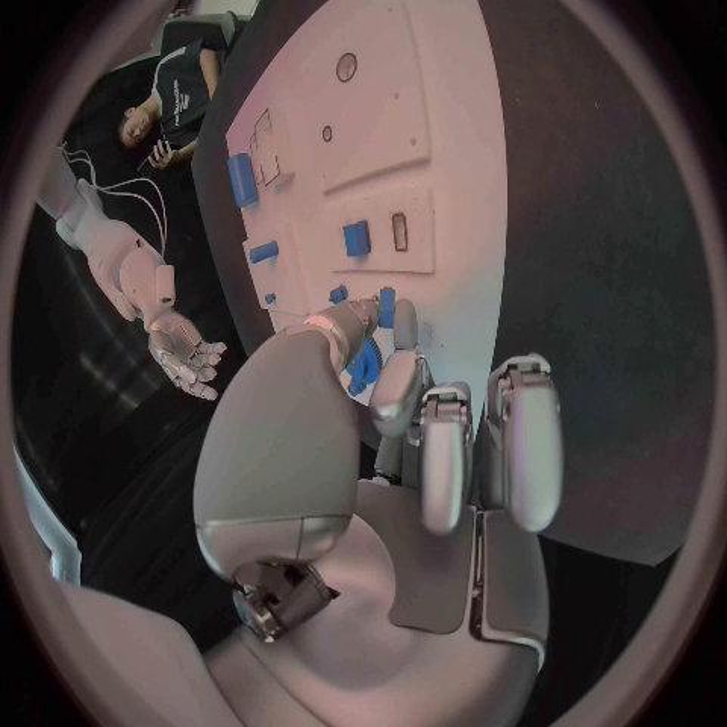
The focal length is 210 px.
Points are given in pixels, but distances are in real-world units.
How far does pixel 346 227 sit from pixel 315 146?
0.081 m

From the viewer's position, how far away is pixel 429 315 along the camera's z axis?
169 mm

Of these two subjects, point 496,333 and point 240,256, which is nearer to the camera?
point 496,333

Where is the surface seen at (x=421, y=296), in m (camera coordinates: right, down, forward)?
(0.047, -0.045, 0.165)

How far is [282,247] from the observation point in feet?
0.771

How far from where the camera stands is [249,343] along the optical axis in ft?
1.821

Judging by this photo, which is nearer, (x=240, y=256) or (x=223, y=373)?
(x=240, y=256)

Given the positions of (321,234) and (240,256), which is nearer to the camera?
(321,234)

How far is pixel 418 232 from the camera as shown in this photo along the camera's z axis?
13.5 centimetres

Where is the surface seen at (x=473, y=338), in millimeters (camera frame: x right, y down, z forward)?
(87, -16, 152)

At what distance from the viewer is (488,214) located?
0.348 ft

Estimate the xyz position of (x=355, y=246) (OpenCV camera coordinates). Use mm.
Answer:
(-9, -76, 155)

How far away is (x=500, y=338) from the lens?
5.41 inches

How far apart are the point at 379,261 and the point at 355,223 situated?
1.29 inches

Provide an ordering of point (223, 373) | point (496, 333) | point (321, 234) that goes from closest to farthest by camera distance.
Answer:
1. point (496, 333)
2. point (321, 234)
3. point (223, 373)

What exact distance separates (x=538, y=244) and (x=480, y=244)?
4.0cm

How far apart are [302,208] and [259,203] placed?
10.2cm

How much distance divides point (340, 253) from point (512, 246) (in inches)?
5.92

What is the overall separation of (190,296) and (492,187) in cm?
130.4

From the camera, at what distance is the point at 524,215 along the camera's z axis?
0.303ft

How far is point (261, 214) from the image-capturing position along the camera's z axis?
0.814 feet

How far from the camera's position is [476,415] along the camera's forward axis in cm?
17.6

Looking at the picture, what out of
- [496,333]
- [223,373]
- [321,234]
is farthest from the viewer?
[223,373]
